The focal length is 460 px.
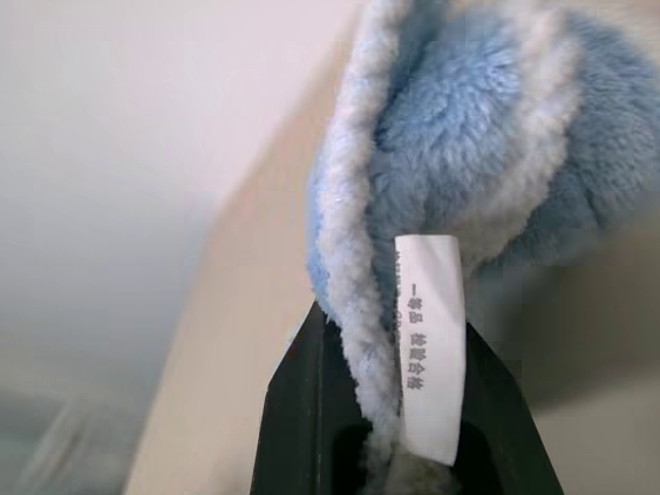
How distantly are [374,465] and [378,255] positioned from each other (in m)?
0.028

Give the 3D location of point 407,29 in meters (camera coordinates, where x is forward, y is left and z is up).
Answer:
(0.072, -0.012, 0.034)

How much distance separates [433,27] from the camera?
77mm

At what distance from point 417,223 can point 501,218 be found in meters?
0.015

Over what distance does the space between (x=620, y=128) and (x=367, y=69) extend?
0.162 ft

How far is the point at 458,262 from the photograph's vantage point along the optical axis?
64 mm

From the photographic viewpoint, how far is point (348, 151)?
0.218ft

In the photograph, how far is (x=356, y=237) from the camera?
0.065 meters

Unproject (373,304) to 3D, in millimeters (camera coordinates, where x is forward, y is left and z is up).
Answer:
(64, -6, -8)

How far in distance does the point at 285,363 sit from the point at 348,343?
0.010 meters

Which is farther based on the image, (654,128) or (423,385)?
(654,128)

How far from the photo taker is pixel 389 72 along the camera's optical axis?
71mm

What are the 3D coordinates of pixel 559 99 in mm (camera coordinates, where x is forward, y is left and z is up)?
(71, -35, 23)

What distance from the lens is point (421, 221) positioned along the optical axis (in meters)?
0.070

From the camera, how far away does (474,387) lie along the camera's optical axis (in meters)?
0.061

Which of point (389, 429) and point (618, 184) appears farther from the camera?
point (618, 184)

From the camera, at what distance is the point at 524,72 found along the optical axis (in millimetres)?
72

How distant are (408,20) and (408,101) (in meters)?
0.012

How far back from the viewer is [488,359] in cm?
6.7

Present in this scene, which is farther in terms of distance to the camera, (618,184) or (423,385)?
(618,184)
